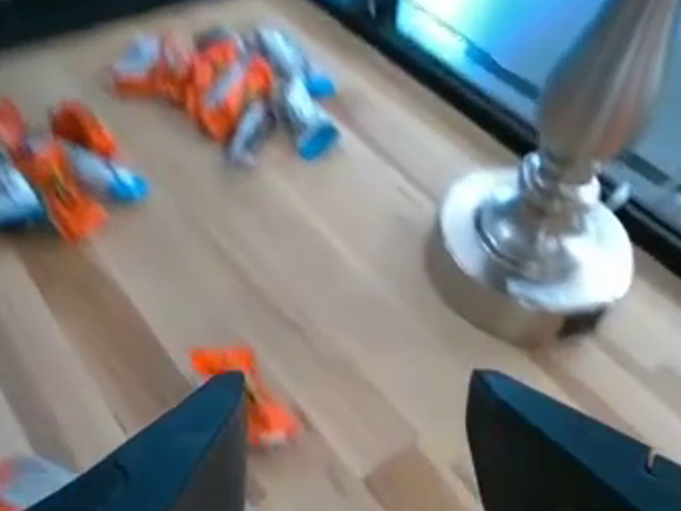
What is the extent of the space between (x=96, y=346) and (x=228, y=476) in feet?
1.062

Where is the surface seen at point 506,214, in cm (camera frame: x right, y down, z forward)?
(10.3, -2.5, 42.6)

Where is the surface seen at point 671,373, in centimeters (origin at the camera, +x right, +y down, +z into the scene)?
(20.2, 7.3, 41.7)

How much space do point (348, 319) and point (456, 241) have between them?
0.275ft

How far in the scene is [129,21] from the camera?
0.625 metres

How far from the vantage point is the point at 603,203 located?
19.60 inches

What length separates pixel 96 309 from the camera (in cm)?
40.0

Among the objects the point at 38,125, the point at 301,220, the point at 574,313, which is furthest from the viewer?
the point at 38,125

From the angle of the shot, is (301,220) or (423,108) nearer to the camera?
(301,220)

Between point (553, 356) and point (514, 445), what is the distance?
0.348 meters

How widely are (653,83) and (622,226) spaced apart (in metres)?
0.129

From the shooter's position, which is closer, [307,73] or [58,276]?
[58,276]

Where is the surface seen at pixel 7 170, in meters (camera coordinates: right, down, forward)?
(-0.224, -0.057, 0.440)

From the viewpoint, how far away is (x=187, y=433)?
7.9cm

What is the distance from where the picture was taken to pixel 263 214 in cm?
47.1

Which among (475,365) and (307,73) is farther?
(307,73)

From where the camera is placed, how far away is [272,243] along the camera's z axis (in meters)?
0.454

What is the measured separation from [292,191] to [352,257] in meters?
0.075

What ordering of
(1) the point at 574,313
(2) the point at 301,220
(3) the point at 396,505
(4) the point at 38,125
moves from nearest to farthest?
(3) the point at 396,505, (1) the point at 574,313, (2) the point at 301,220, (4) the point at 38,125

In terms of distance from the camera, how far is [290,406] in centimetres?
37.1

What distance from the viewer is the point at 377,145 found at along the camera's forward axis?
0.538 m

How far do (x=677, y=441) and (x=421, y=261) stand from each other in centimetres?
18.6

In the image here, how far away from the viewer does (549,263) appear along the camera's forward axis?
0.413 metres
